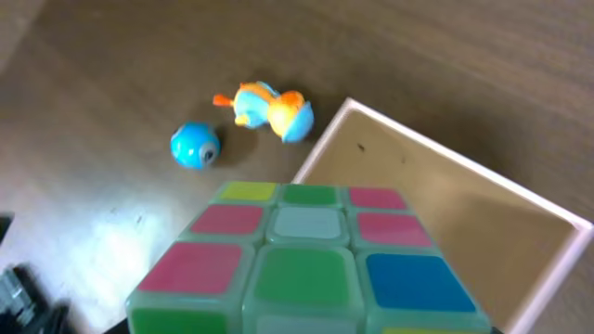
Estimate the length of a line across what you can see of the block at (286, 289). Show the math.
Real size ~ 2.0 cm
Opposite edges: (247, 289), (359, 289)
Apparent size = 359 - 247 = 112 px
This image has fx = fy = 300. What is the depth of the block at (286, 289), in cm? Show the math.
Depth = focal length * real size / apparent size = 300 * 2.0 / 112 = 5.4 cm
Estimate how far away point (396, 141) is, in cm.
28.7
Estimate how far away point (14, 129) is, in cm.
58.2
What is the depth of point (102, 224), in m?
0.46
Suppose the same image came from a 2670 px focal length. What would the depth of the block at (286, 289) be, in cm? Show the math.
Depth = focal length * real size / apparent size = 2670 * 2.0 / 112 = 47.7 cm
